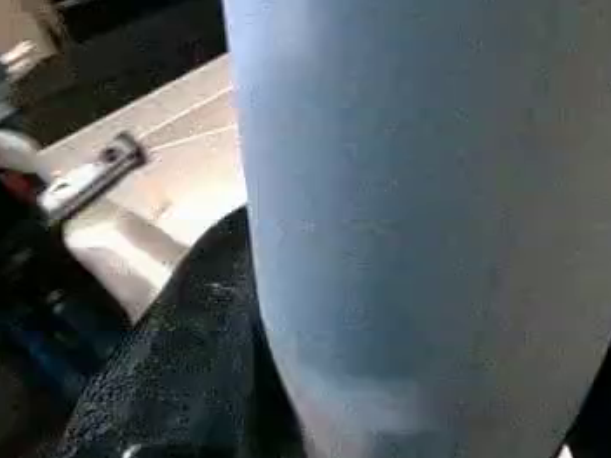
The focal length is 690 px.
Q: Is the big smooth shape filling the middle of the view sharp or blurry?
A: It looks blurry, with soft and smeared detail.
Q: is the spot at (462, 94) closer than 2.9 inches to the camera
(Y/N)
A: Y
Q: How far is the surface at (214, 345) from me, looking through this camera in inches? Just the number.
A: 2.7
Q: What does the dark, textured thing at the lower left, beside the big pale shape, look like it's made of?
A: It looks like black rubber or a similar grippy plastic.
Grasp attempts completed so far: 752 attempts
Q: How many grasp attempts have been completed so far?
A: So far, 752 grasp attempts have been completed.
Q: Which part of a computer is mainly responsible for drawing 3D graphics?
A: The graphics card, or GPU
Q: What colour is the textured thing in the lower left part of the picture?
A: Black or very dark grey
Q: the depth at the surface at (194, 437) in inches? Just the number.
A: 2.3
